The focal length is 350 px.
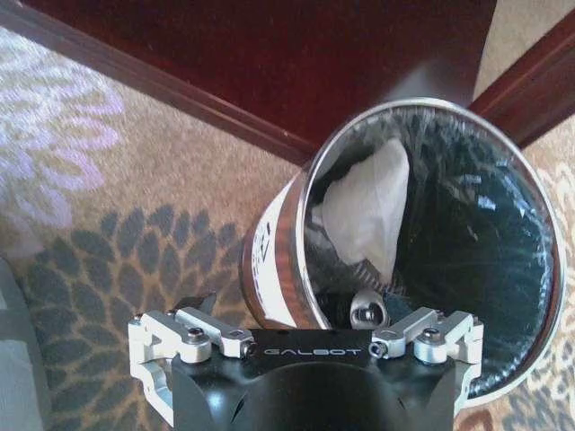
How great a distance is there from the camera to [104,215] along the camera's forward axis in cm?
45.8

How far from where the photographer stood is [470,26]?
603mm

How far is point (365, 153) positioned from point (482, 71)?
462 mm

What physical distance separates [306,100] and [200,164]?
17.5cm

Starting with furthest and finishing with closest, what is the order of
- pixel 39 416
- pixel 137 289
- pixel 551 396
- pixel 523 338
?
pixel 551 396 → pixel 137 289 → pixel 39 416 → pixel 523 338

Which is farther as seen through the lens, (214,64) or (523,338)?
(214,64)

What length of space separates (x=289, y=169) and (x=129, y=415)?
38.7 cm

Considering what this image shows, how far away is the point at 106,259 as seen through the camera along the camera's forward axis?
17.63 inches

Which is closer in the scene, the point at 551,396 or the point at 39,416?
the point at 39,416

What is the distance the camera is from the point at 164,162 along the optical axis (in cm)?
49.3

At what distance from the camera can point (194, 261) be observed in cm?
47.5

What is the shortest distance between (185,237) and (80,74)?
0.898 feet

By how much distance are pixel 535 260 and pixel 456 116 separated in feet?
0.456

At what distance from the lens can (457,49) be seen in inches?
22.93

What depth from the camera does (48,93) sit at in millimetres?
472

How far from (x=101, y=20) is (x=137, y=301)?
1.172 ft

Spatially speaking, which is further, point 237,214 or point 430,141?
point 237,214

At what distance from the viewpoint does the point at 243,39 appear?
480 millimetres

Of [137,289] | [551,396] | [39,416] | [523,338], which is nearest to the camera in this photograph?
[523,338]

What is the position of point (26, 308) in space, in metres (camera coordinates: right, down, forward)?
(-0.291, 0.103, 0.394)

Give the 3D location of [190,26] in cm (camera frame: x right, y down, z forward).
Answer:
(-12.5, -25.5, 46.4)

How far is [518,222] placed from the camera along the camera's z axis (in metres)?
0.309

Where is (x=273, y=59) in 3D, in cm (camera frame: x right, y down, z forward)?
(-1.4, -22.0, 48.6)
